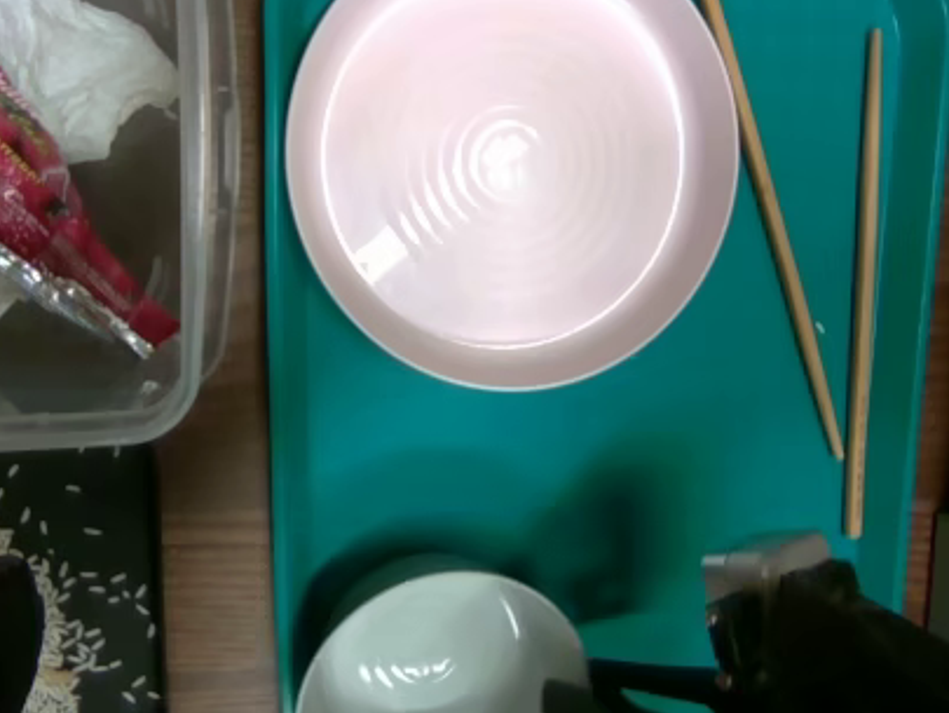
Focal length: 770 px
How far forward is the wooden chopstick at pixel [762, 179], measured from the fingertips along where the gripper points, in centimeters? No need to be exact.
26

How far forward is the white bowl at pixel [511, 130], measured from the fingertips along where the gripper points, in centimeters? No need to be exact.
25

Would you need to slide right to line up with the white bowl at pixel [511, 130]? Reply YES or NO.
YES

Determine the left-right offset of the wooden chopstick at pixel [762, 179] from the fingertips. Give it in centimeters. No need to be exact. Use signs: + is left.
-16

